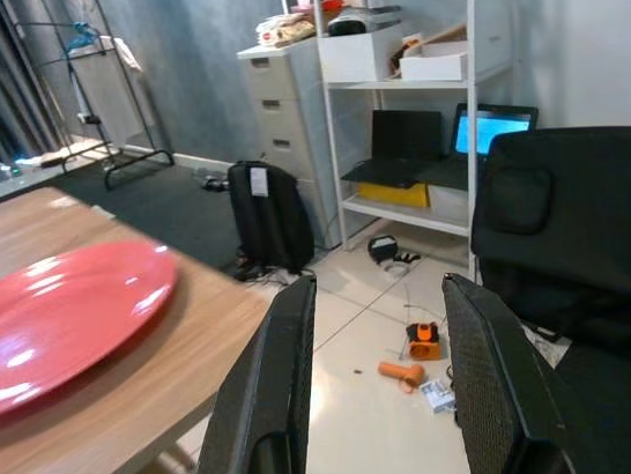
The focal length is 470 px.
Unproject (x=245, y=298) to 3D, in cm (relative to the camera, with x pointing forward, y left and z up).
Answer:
(35.3, 5.2, -4.6)

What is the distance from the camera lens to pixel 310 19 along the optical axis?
1464 mm

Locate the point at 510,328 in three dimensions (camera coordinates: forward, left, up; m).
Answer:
(0.080, -0.033, -0.016)

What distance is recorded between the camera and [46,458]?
26.1cm

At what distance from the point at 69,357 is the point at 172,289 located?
0.090 metres

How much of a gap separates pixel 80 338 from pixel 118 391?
0.225 ft

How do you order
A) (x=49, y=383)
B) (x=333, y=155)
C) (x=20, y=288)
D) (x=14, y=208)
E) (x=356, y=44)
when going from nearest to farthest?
(x=49, y=383), (x=20, y=288), (x=14, y=208), (x=356, y=44), (x=333, y=155)

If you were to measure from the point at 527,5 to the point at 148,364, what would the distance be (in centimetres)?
126.1

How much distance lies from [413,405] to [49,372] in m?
0.897

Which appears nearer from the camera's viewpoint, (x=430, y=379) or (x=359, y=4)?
(x=430, y=379)

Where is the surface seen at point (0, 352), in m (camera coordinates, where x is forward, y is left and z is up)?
(0.352, 0.230, -0.084)

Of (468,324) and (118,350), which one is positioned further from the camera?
(118,350)

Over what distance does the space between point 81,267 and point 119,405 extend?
0.202 m

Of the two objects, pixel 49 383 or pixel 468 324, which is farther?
pixel 49 383

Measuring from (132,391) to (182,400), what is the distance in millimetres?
37

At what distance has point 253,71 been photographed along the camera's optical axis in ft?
4.950

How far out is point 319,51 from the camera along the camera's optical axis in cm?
137.1

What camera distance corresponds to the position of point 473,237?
47.16 inches

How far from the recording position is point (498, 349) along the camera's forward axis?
0.076 m

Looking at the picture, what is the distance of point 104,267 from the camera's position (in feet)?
1.420

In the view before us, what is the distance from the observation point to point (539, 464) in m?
0.063

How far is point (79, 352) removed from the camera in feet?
1.062

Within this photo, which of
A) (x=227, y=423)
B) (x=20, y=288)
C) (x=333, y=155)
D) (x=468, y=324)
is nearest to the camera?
(x=227, y=423)
